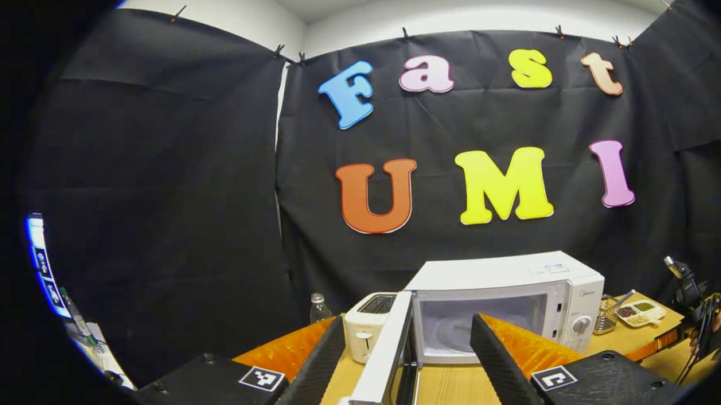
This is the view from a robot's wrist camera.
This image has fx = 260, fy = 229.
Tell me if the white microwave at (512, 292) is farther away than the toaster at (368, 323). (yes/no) No.
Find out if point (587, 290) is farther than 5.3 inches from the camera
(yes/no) Yes.
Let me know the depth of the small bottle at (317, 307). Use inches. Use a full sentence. The range from the camera to the small bottle at (317, 307) is 19.8 inches.
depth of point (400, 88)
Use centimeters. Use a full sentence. Along the camera's viewing axis, point (400, 88) is 91.9 centimeters out.
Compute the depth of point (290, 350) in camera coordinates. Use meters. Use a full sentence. The distance from the camera to point (290, 350) is 0.104 meters.
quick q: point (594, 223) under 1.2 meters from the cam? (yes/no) Yes.
